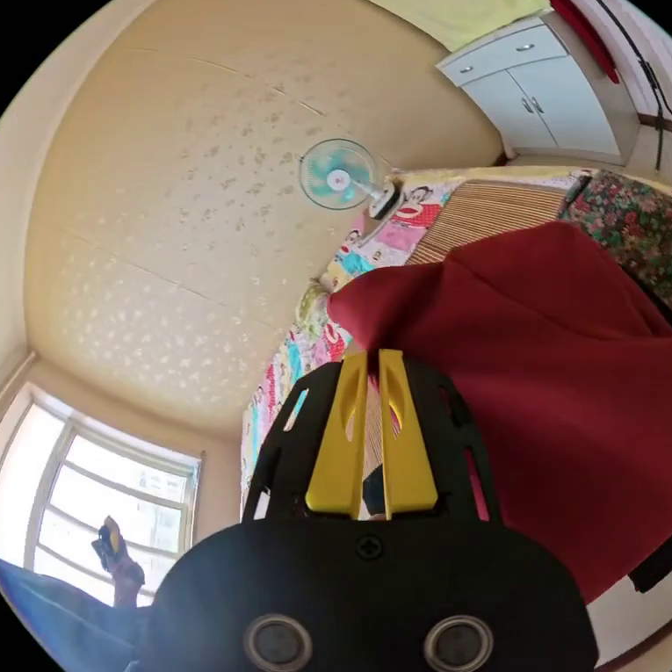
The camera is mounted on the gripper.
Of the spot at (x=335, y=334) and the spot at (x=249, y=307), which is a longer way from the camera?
spot at (x=249, y=307)

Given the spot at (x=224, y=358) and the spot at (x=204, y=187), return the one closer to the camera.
spot at (x=204, y=187)

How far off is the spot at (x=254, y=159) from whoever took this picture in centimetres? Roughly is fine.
100

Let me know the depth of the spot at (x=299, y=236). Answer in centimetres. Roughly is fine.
124

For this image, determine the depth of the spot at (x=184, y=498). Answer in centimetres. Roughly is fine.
151

